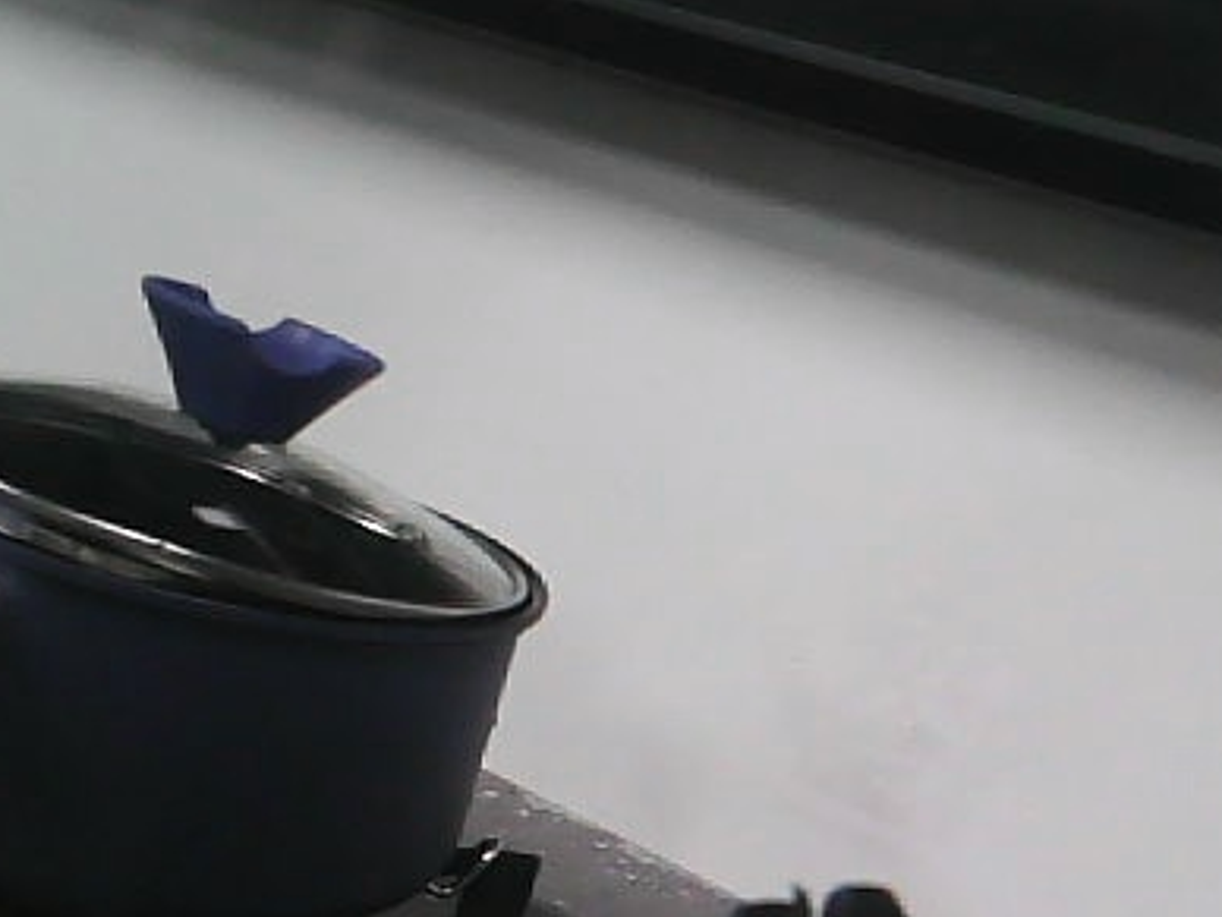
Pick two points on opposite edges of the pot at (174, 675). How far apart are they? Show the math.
Real size ~ 14.3 cm
Edges: (56, 914), (246, 330)
Size in pixels = sqrt((246 - 56)**2 + (914 - 330)**2) = 614 px
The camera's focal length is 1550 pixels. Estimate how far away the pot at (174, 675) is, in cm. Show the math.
Depth = focal length * real size / size in pixels = 1550 * 14.3 / 614 = 36.1 cm
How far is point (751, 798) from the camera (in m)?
0.642
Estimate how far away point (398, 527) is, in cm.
43.4
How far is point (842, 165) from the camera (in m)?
0.608
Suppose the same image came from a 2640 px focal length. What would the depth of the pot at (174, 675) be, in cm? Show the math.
Depth = focal length * real size / size in pixels = 2640 * 14.3 / 614 = 61.5 cm
